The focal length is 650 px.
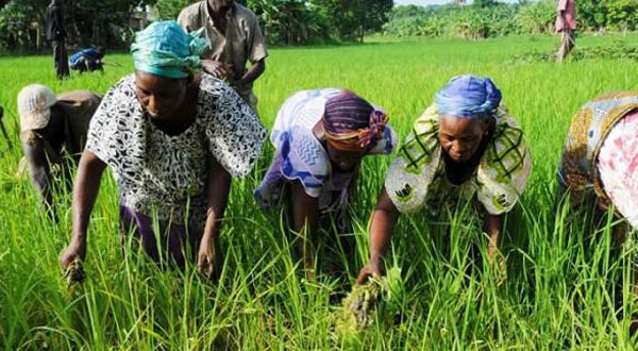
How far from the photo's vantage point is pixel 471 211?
2121mm

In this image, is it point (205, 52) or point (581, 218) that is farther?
point (205, 52)

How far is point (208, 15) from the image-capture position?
343 cm

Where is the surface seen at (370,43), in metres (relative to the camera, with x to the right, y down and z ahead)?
(2.67, -6.86, 33.84)

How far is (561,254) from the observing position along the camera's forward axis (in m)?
1.85

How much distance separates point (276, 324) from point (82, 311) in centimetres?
56

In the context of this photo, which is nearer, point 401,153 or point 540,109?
point 401,153

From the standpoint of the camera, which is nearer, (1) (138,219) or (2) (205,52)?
(1) (138,219)

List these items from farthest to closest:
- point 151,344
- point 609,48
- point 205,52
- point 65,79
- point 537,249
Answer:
point 609,48, point 65,79, point 205,52, point 537,249, point 151,344

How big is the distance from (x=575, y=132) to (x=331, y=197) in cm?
79

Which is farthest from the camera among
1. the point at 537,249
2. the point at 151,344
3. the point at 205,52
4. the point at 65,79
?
the point at 65,79

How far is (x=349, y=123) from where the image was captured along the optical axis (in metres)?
1.81

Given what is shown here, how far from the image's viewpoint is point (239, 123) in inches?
72.4

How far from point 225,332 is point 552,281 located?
3.14ft

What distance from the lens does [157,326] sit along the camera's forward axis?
5.92 feet

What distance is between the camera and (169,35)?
166 cm

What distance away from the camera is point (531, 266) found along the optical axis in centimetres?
207

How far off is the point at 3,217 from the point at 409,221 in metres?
1.33

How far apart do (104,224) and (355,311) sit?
3.50 feet

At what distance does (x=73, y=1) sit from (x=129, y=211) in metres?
20.9

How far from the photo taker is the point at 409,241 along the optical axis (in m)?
2.16

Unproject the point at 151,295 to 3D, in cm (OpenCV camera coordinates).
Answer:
(-48, 34, 188)

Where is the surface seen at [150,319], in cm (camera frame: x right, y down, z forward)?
(-47, 40, 182)
